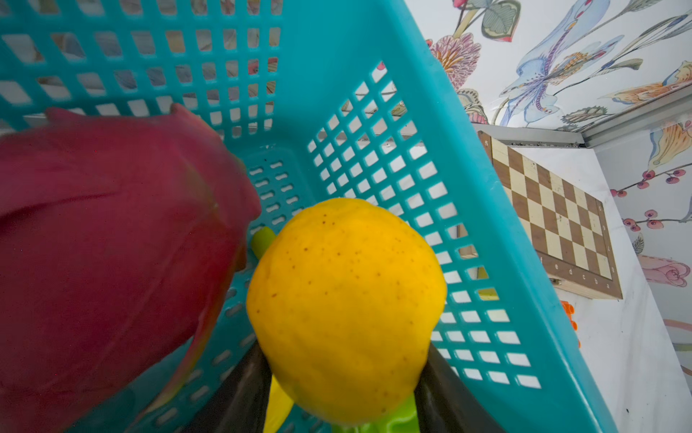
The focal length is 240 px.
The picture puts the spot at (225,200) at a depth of ten centimetres.
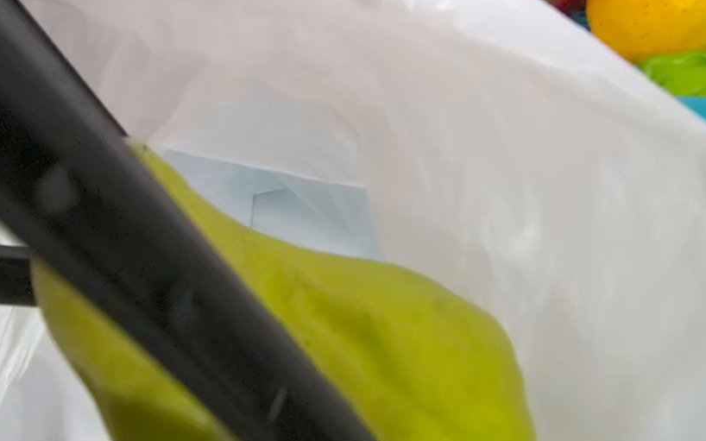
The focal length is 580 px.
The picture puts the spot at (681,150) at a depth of eleven centimetres.
